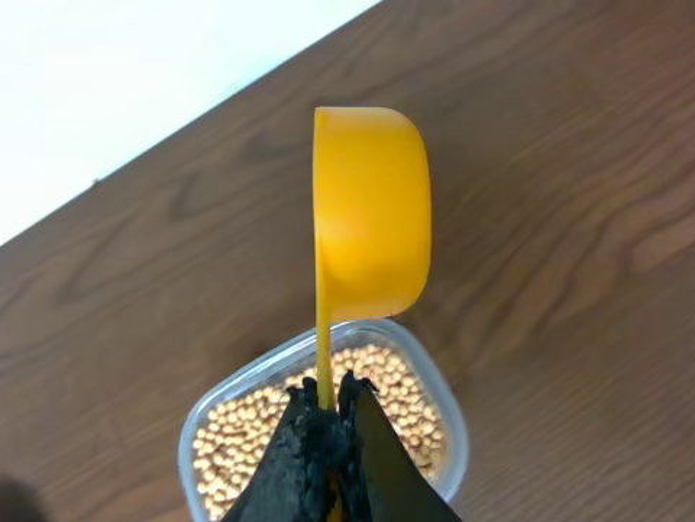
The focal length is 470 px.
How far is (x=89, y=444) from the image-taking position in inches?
14.35

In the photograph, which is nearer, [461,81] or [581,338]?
[581,338]

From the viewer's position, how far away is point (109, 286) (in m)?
0.42

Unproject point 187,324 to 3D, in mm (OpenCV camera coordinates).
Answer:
(-135, 53, 388)

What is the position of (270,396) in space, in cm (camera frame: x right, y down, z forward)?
(-4.9, 8.5, 29.3)

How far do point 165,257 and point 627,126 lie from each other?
39.7 centimetres

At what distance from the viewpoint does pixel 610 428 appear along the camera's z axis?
0.30 m

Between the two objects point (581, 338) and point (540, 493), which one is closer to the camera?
point (540, 493)

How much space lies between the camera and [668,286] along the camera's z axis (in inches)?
12.70

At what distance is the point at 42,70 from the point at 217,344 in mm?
263

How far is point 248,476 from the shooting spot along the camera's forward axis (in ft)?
0.88

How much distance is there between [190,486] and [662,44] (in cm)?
48.0

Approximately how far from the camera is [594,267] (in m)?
0.34

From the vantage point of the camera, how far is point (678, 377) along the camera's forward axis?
0.30m

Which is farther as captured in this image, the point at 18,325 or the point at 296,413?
the point at 18,325

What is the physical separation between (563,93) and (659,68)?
7.2 centimetres

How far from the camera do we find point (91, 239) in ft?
1.46
